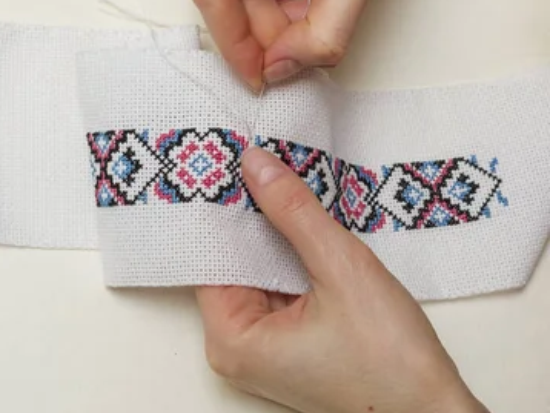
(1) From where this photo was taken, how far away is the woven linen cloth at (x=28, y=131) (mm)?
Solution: About 593 millimeters.
